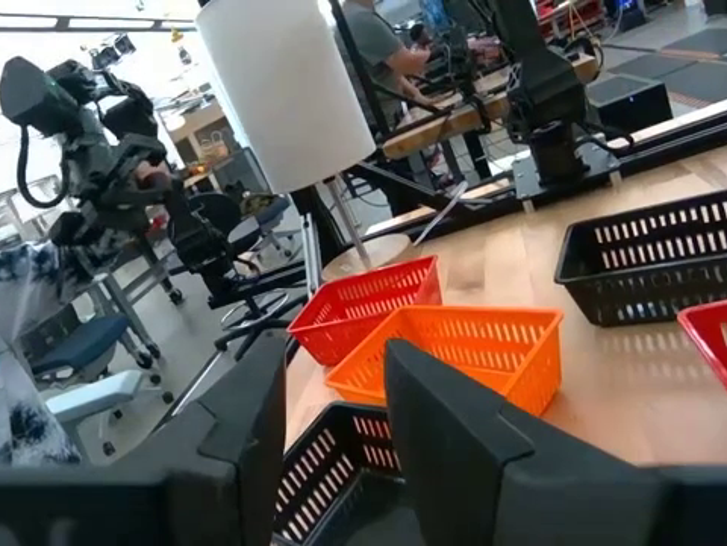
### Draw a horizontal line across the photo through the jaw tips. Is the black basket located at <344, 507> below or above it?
below

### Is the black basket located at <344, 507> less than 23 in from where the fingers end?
yep

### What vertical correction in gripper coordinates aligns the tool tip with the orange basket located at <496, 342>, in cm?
12.6 cm down

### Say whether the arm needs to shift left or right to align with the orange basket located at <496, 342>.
right

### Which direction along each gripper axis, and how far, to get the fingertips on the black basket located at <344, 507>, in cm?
2.2 cm right, 21.7 cm down, 16.6 cm forward

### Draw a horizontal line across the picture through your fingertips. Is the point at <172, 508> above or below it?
below

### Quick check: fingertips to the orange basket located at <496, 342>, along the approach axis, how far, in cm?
about 23.6 cm

